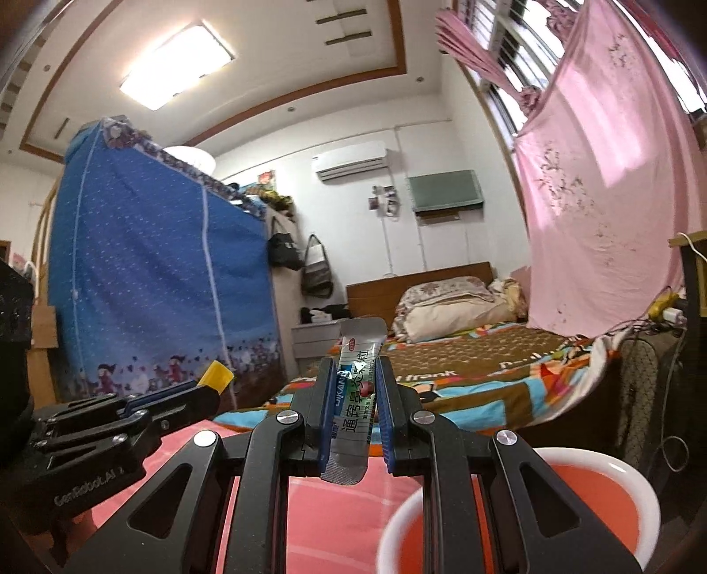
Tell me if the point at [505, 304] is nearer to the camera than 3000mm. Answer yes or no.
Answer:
yes
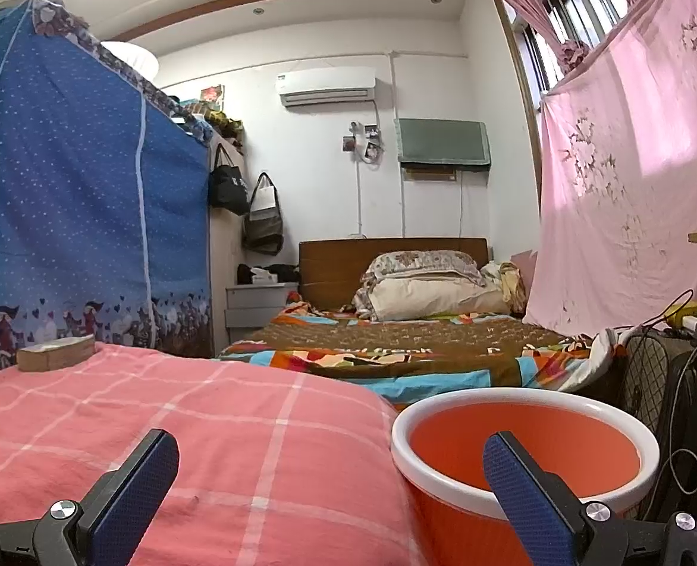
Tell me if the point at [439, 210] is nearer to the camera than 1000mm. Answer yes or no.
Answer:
no
